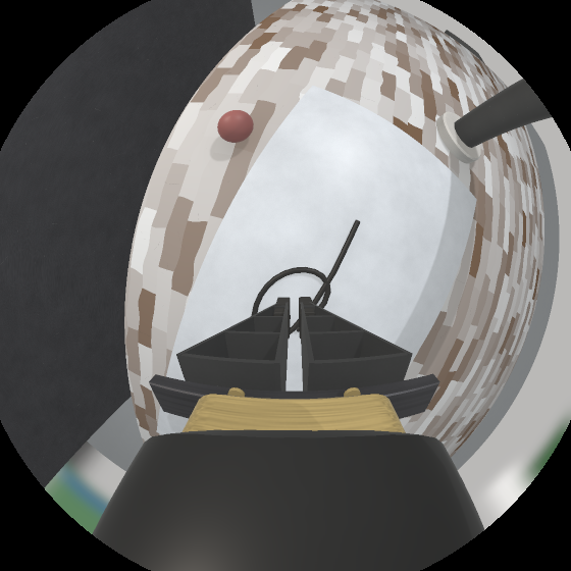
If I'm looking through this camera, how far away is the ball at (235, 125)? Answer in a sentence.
The distance from the camera to the ball at (235, 125) is 0.146 metres.
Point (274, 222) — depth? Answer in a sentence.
Point (274, 222) has a depth from the camera of 0.193 metres.
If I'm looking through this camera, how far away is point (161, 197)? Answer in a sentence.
Relative to the camera, point (161, 197) sits at a depth of 0.191 metres.
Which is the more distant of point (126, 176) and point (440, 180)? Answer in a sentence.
Of the two, point (126, 176) and point (440, 180), the farther is point (126, 176).
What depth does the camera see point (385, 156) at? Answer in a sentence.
Looking through the camera, point (385, 156) is about 0.178 metres away.
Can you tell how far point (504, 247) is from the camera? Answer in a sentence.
Relative to the camera, point (504, 247) sits at a depth of 0.189 metres.
